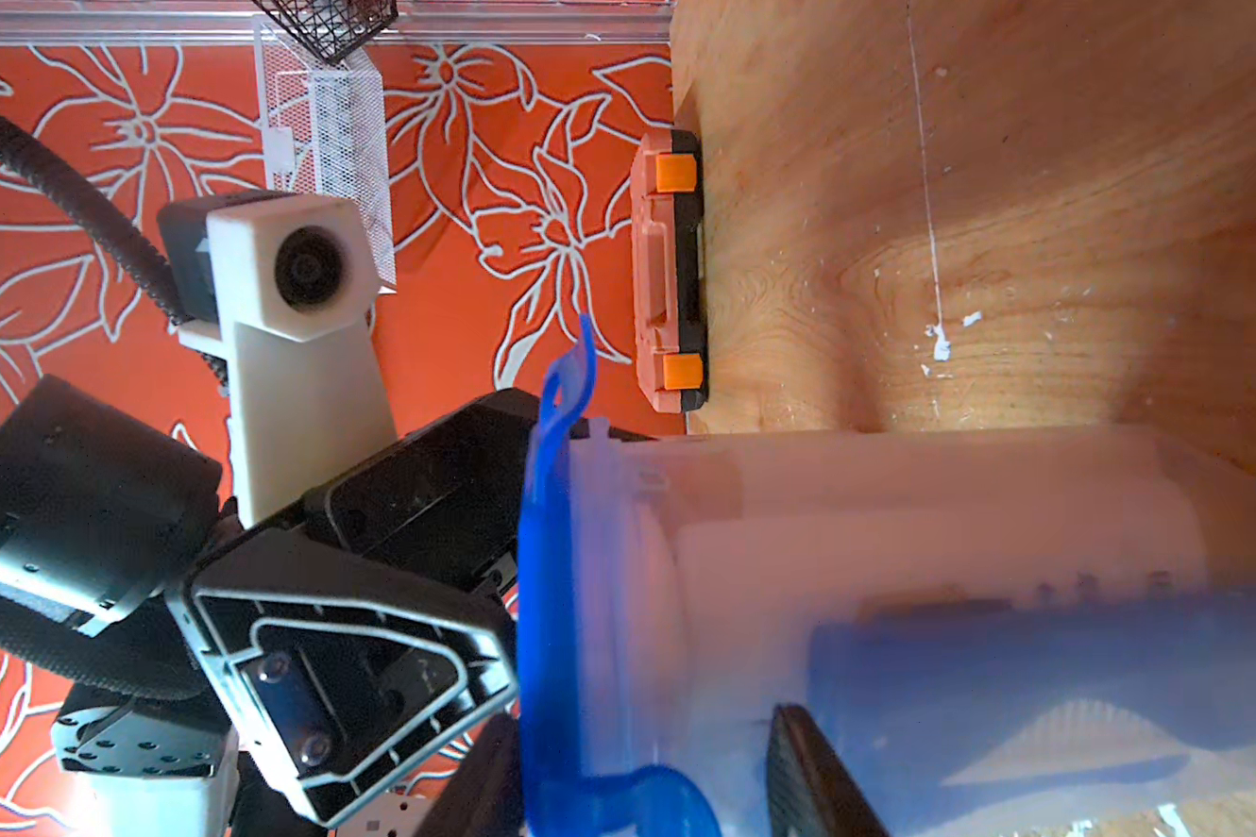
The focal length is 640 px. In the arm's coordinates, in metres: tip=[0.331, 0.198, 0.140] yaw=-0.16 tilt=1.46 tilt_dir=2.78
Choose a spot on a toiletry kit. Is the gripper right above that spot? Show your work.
Toiletry kit: at (1038, 684)
Spot straight below the gripper: (950, 720)
Gap right in the picture ≈ -0.002 m
Gap up in the picture ≈ 0.003 m
Picture right, in the arm's axes = (cos(yaw), sin(yaw)) = (cos(-0.16), sin(-0.16)) = (0.987, -0.159)
Picture up, in the arm's axes = (-sin(yaw), cos(yaw)) = (0.159, 0.987)
Move = gap right × picture right + gap up × picture up = -0.002 × (0.987, -0.159) + 0.003 × (0.159, 0.987) = (-0.001, 0.003) m
Target = tip + move = (0.331, 0.198) + (-0.001, 0.003) = (0.330, 0.201) m
Length of the move = √((-0.001)² + 0.003²) = 0.003 m
Lined up (within 0.02 m)? 0.003 < 0.02, so yes
